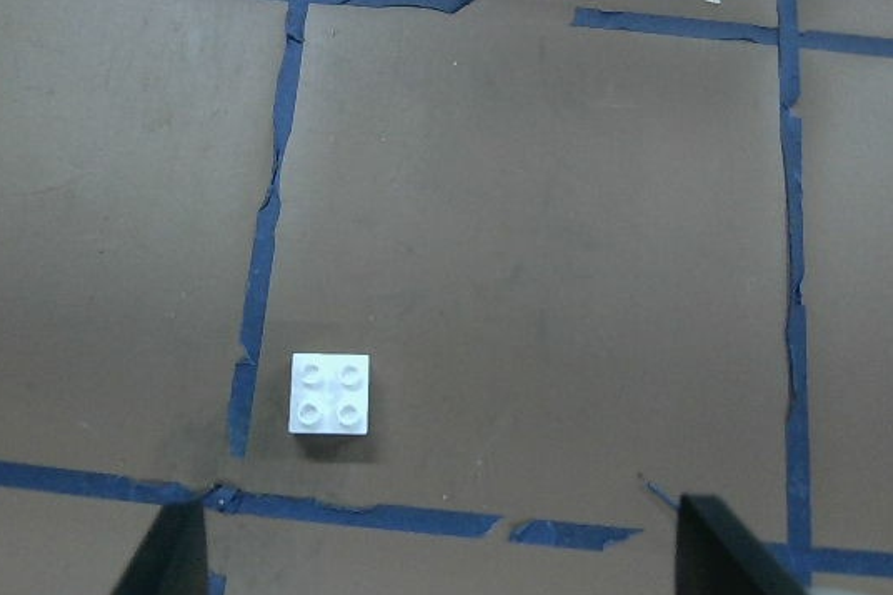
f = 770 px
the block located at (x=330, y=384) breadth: 0.03 metres
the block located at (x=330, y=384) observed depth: 0.31 metres
